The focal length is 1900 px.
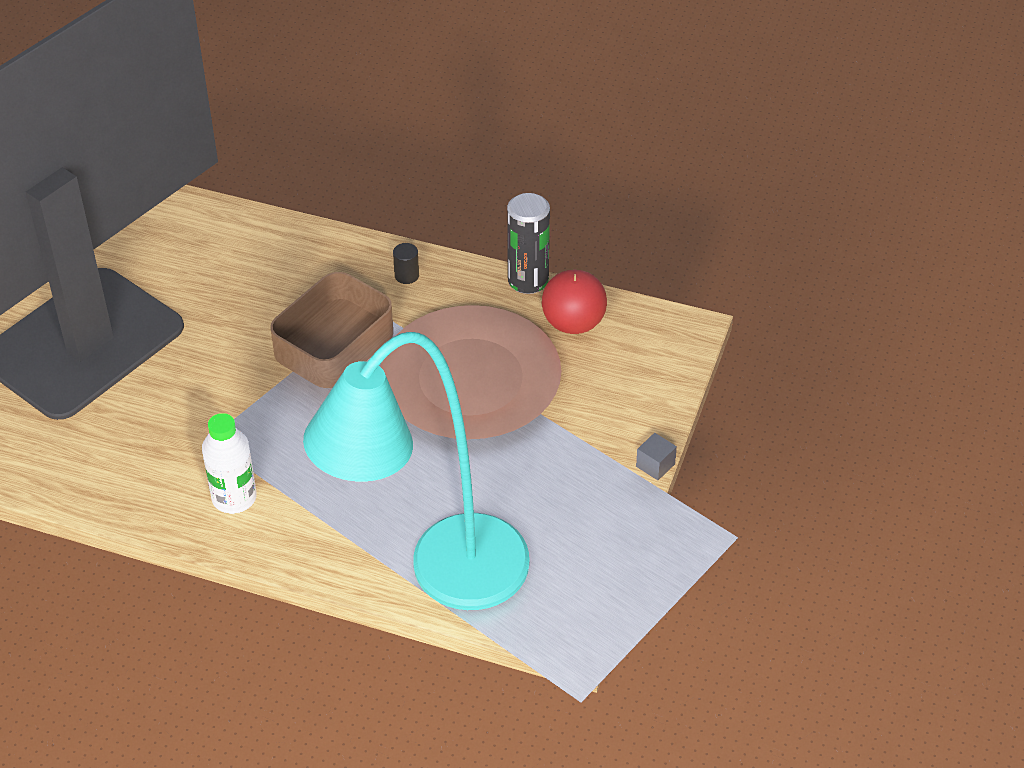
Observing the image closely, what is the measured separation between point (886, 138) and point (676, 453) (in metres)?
1.814

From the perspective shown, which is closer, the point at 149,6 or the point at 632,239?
the point at 149,6

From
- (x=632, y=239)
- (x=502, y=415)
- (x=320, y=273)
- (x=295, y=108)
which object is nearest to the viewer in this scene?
(x=502, y=415)

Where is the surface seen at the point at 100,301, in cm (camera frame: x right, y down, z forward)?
(-50.5, -10.1, 233.7)

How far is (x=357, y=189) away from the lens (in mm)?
3796

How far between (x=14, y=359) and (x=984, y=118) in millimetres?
2298

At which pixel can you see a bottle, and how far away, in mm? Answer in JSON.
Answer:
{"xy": [228, 465], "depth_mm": 2153}

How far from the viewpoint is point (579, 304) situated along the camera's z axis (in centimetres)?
235.4

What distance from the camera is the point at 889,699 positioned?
299.6 centimetres

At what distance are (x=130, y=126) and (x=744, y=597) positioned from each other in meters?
1.371

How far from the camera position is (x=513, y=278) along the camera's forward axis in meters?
2.442

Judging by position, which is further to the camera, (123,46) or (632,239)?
(632,239)

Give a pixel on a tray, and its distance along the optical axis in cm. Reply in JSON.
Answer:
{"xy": [331, 328], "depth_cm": 241.2}

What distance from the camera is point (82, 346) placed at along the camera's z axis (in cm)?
235.3

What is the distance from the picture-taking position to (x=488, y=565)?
2.143 m

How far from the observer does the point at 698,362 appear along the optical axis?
2.375m

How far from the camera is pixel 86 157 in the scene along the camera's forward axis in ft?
7.315

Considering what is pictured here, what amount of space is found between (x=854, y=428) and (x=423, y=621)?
1.454m

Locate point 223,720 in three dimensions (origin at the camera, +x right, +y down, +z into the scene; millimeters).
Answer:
(-451, 526, 2974)
